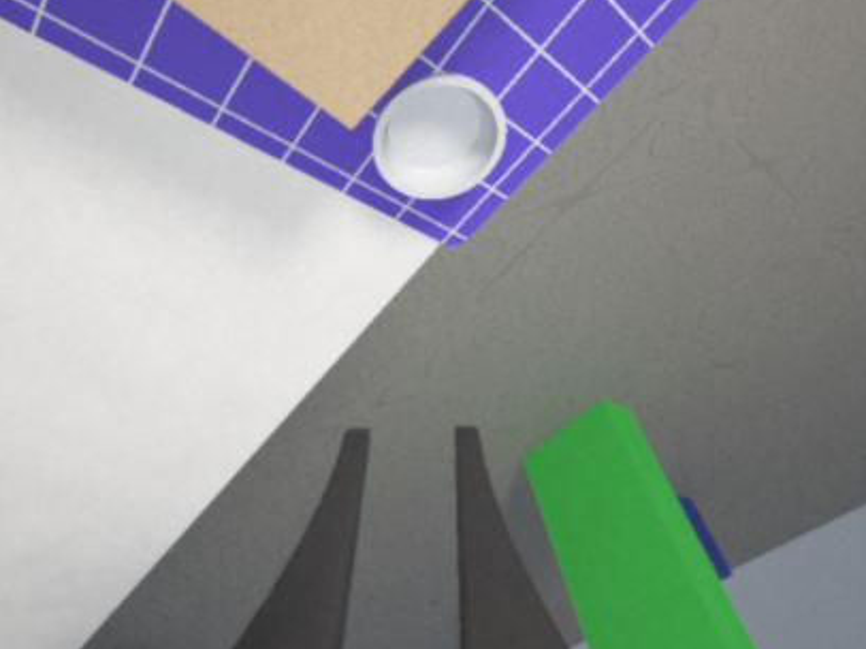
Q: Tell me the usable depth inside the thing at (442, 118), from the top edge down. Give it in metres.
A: 0.015
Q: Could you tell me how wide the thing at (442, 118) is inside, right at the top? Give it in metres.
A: 0.059
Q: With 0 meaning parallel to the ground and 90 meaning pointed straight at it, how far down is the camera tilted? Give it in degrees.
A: 40
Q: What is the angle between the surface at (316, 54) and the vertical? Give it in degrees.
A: 90
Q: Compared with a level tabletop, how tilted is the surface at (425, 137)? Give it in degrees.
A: 0
